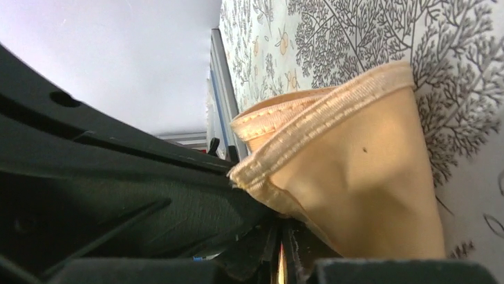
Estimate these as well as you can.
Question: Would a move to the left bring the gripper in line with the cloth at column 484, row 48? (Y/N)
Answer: N

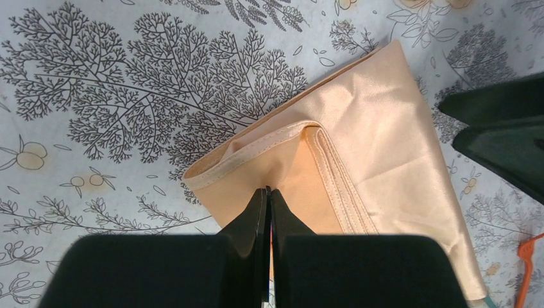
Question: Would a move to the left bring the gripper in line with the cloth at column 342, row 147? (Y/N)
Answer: N

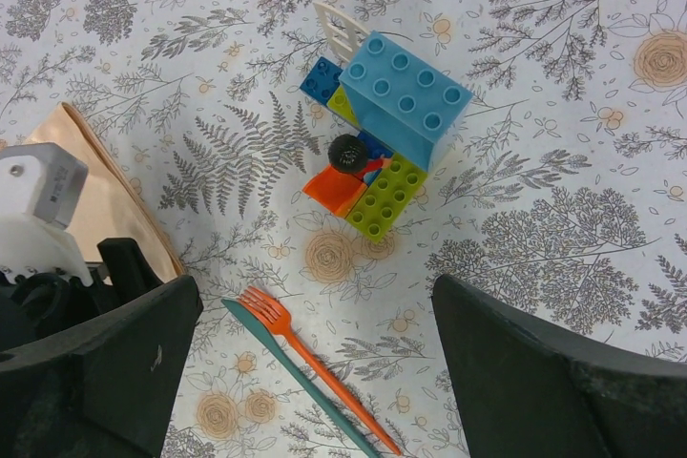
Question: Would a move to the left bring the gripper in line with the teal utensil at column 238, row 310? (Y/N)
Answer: Y

